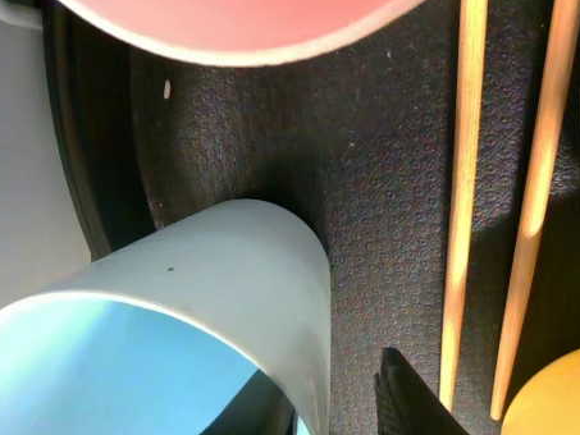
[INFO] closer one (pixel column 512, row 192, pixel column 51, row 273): pixel column 512, row 192
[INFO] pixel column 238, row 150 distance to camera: 149 millimetres
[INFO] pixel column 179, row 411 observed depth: 127 millimetres
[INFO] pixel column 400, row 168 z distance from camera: 134 millimetres
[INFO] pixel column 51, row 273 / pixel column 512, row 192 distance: 169 millimetres
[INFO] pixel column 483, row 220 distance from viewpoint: 133 millimetres
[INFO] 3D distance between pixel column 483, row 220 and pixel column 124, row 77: 131 millimetres
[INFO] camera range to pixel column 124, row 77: 148 millimetres
